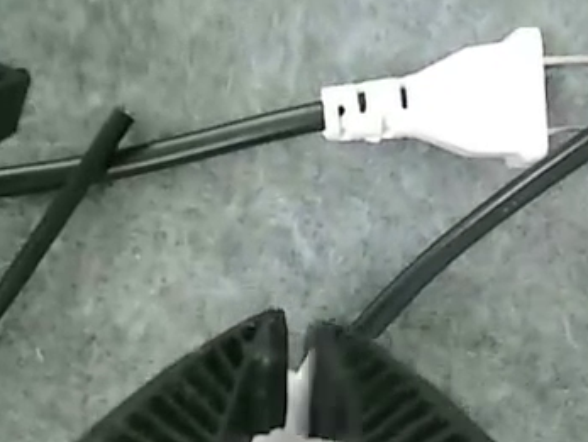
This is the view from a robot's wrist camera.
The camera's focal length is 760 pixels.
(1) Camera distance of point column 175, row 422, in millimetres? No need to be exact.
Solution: 103
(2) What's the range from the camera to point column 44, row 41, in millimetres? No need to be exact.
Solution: 142
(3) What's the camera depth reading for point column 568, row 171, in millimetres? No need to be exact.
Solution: 140
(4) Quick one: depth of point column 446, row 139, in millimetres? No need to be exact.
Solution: 131
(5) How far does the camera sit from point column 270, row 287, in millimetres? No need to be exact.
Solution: 143
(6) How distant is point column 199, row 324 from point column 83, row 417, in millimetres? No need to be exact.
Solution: 27
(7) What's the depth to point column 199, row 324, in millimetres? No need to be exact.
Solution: 144
